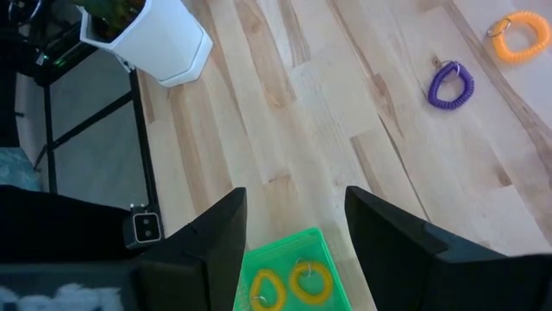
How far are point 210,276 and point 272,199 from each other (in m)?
0.322

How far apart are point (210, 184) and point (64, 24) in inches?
107.25

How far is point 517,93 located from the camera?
0.958 ft

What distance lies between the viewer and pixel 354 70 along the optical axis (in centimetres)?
36.9

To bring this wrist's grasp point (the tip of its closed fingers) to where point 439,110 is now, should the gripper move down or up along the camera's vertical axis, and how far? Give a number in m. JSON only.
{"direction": "up", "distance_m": 0.069}

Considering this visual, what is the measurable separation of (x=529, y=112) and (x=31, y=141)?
289.1 cm

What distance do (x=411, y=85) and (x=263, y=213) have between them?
0.816 feet

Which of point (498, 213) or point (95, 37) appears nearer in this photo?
point (498, 213)

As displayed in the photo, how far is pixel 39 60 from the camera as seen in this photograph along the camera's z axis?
2.041 ft

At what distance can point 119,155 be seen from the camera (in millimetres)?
1741

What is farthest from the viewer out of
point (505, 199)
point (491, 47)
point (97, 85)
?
point (97, 85)

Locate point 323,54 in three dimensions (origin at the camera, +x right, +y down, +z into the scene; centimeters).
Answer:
(6.9, -13.8, 39.0)

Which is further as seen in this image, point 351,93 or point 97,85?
point 97,85

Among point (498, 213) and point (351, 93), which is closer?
point (498, 213)

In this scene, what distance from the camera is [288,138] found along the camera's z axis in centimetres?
38.9

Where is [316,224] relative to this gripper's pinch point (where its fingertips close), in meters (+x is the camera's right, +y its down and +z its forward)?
(0.042, 0.069, 0.244)

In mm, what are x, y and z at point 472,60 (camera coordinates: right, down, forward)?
(224, -106, 314)

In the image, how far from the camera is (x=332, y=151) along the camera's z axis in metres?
0.361

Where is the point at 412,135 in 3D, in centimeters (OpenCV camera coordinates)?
(16.1, -2.2, 32.6)

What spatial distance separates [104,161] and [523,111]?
6.617ft

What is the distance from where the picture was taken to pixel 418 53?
0.339 metres

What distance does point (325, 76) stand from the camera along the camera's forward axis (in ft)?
1.258

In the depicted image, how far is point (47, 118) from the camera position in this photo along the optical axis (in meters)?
2.156

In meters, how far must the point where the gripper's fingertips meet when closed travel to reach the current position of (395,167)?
0.255

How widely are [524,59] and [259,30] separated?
0.339 metres

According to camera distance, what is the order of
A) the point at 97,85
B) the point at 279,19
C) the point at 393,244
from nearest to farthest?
the point at 393,244 → the point at 279,19 → the point at 97,85

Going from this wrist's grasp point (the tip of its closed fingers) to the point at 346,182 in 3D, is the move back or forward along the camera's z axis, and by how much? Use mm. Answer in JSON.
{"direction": "forward", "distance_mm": 238}
